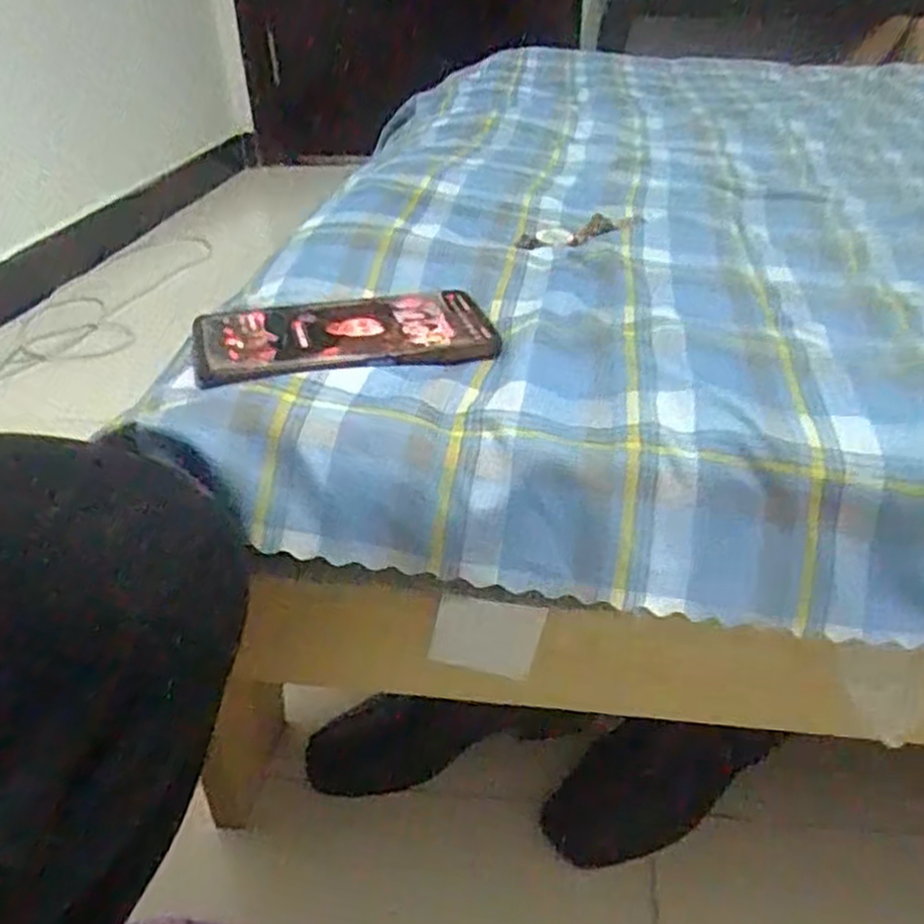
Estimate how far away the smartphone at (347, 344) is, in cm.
45.5
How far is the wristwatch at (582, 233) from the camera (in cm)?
60.5
